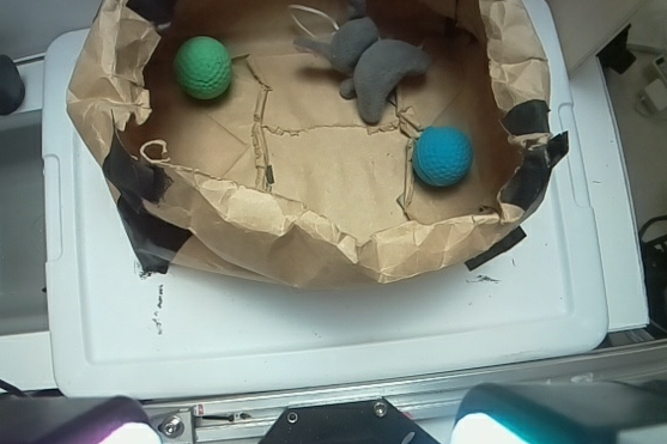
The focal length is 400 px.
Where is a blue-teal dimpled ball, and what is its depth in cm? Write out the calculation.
Position in the image: (443, 156)
Endpoints: (412, 157), (472, 157)
Size in the image = 472 - 412 = 60 px
Physical size: about 4.0 cm
Distance from the camera = focal length * physical size / size in the image = 400 * 4.0 / 60 = 26.7 cm
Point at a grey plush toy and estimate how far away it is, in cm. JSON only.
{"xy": [374, 60], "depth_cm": 26.0}
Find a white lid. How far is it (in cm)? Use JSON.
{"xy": [323, 324], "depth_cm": 28.4}
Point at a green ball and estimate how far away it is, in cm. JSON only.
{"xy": [205, 68], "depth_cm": 26.3}
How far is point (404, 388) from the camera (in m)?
0.279
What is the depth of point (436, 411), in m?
0.277
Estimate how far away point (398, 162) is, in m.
0.291
